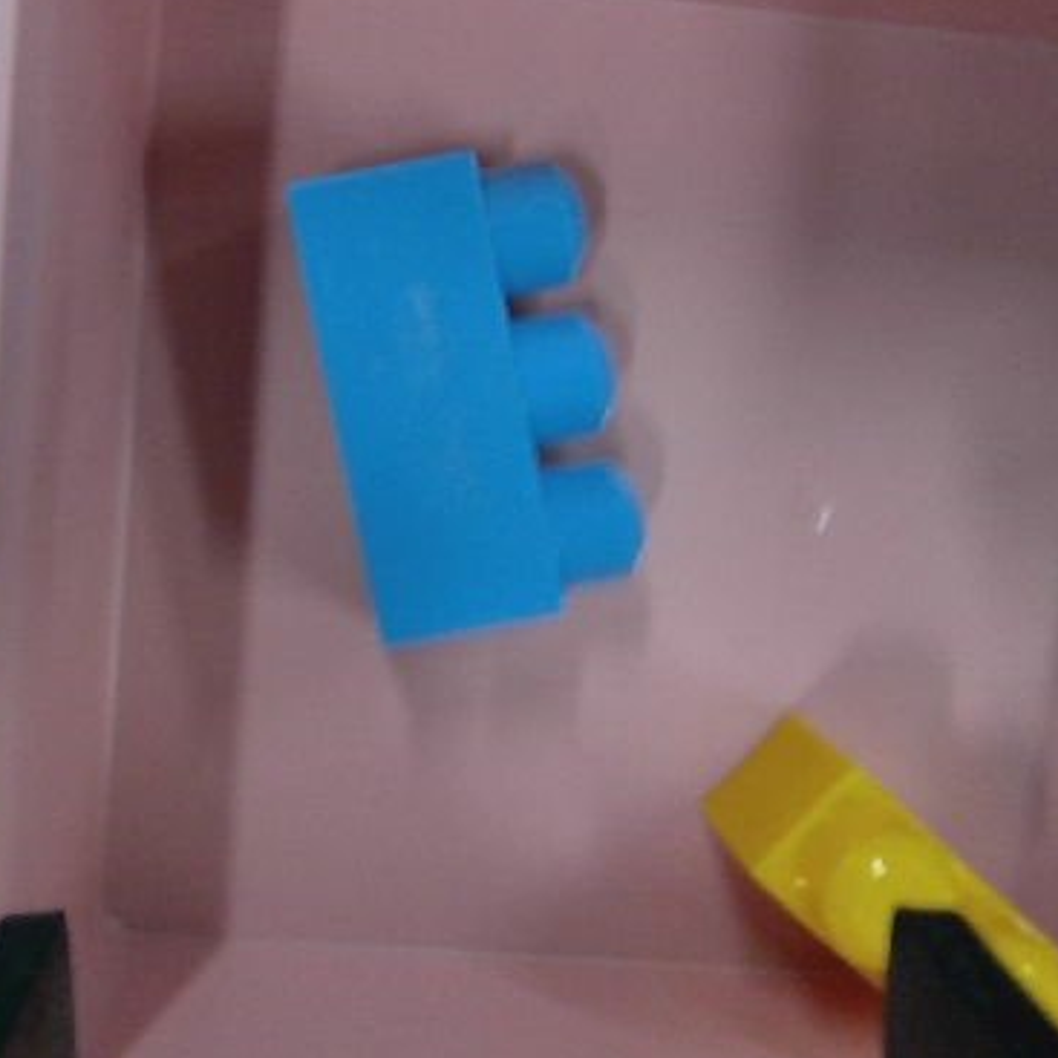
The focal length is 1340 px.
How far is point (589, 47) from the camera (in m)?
0.302
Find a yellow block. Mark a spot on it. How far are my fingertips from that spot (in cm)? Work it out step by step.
Where the fingertips would meet: pixel (486, 928), depth ≈ 16.0 cm
Yellow block: pixel (808, 820), depth ≈ 27.1 cm
Ahead = object depth − fingertip depth = 27.1 − 16.0 = 11.1 cm
Right of the fingertips ≈ 7.4 cm
Down from the fingertips ≈ 1.8 cm
Straight-line distance = √(ahead² + right² + down²) = √(11.1² + 7.4² + 1.8²) = 13.5 cm
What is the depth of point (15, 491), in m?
0.207
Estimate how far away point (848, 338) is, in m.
0.309
